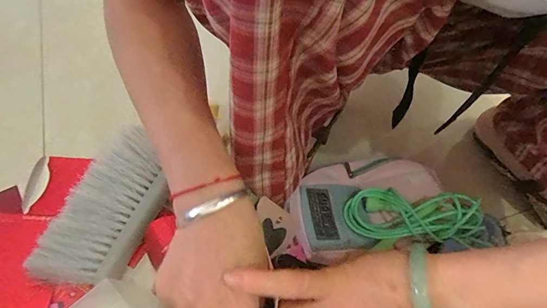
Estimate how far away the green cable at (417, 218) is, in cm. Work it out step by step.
Opposite edges: (342, 211), (484, 223)
True size ≈ 16.7 cm
Size in the image = √((484 − 342)² + (223 − 211)²) = 143 px
Focal length ≈ 360 px
Distance = focal length × true size / size in the image = 360 × 16.7 / 143 = 42.0 cm
